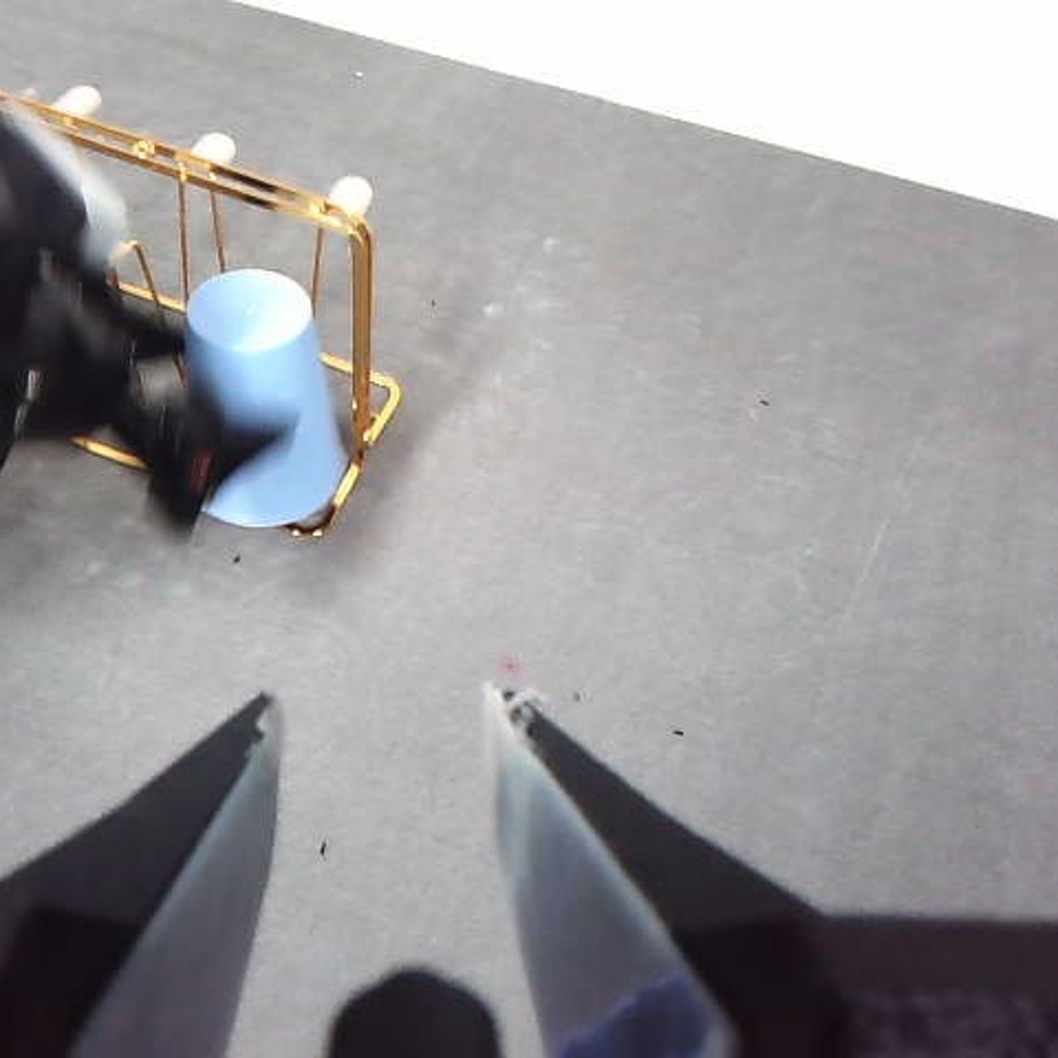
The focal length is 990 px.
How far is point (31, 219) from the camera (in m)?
0.341
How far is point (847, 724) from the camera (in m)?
0.504
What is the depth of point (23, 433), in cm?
36.2
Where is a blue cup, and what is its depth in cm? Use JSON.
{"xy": [254, 342], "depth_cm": 43.5}
